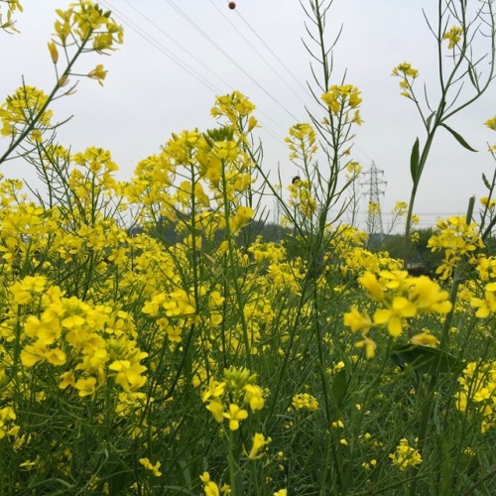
By my estimate, the yellow flower at 395,314 is 0.462 m from the camera.
Comparing the green leaf at 425,359 and the flower cluster at 395,304, the more distant object is the green leaf.
The green stem at 455,286 appears at a camera distance of 0.674 m.
The surface at 90,348 sits 0.518 m from the camera.
